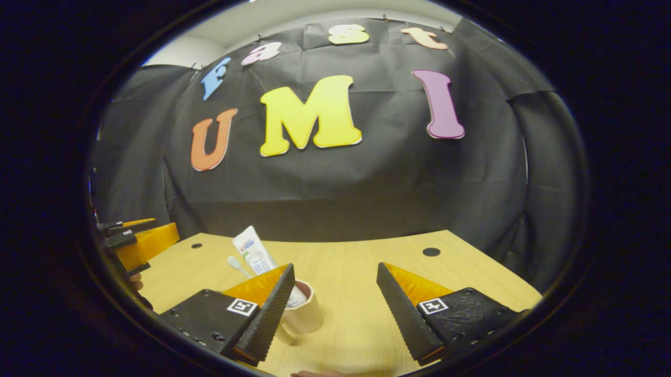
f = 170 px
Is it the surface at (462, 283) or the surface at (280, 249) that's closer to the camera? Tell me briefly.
The surface at (462, 283) is closest.
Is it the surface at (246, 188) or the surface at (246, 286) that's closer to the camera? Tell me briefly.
The surface at (246, 286) is closest.
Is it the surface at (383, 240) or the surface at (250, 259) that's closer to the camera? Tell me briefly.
The surface at (250, 259) is closest.
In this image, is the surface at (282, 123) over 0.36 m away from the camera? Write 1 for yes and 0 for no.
1
